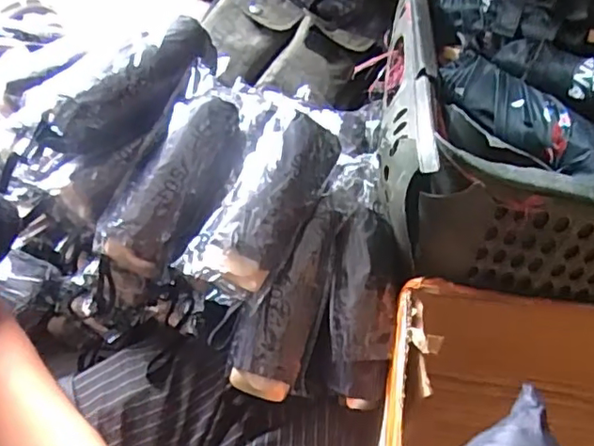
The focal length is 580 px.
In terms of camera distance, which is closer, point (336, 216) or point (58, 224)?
point (336, 216)

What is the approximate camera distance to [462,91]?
468 millimetres

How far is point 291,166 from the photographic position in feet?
1.63

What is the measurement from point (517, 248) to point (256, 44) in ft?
1.71

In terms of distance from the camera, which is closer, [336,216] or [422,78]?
[422,78]

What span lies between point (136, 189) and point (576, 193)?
343mm

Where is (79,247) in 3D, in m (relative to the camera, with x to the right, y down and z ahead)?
(-0.219, 0.025, 0.584)

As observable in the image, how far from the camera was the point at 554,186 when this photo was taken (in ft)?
1.35

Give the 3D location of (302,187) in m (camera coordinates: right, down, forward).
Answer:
(0.004, -0.030, 0.497)

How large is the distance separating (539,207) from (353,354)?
0.19 metres

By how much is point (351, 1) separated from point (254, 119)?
1.337ft

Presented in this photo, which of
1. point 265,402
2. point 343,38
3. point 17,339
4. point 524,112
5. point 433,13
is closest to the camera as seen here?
point 17,339

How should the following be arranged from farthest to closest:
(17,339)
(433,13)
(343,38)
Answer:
(343,38), (433,13), (17,339)

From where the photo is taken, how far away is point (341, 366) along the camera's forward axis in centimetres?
48.3

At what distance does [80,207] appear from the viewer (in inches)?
20.19

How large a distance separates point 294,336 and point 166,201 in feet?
0.52

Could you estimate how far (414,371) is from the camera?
1.549 feet

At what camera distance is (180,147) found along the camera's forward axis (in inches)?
19.94

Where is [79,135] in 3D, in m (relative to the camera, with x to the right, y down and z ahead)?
(-0.179, -0.072, 0.478)

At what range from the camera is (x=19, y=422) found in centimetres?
29.3

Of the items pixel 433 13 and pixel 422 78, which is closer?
pixel 422 78

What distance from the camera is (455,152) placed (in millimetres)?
423

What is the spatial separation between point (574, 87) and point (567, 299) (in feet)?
0.63
